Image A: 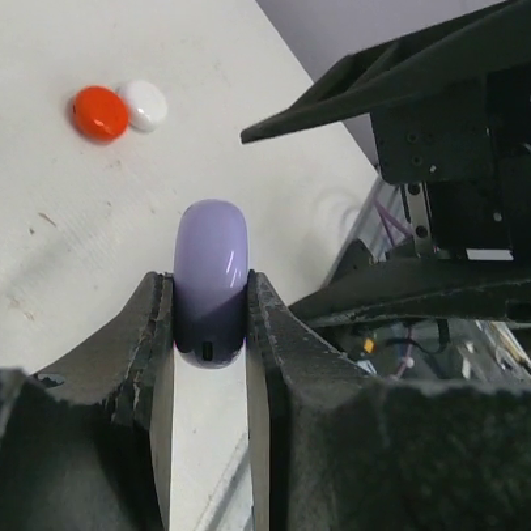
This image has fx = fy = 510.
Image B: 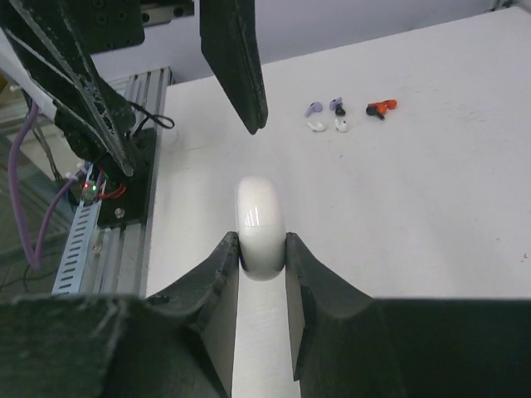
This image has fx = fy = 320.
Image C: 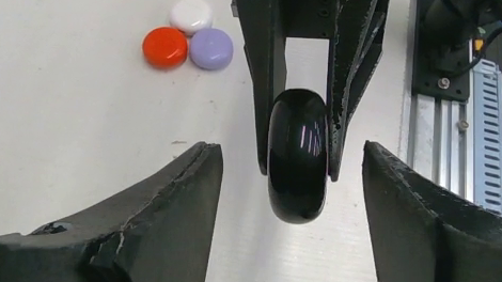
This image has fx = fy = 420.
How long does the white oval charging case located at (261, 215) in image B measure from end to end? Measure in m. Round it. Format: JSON {"estimate_m": 0.05}
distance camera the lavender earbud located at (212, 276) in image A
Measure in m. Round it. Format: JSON {"estimate_m": 0.13}
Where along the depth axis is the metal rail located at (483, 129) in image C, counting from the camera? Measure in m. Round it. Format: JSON {"estimate_m": 0.49}
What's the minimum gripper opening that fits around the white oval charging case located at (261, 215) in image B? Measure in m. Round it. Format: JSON {"estimate_m": 0.02}
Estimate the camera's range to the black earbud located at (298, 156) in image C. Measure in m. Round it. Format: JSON {"estimate_m": 0.14}
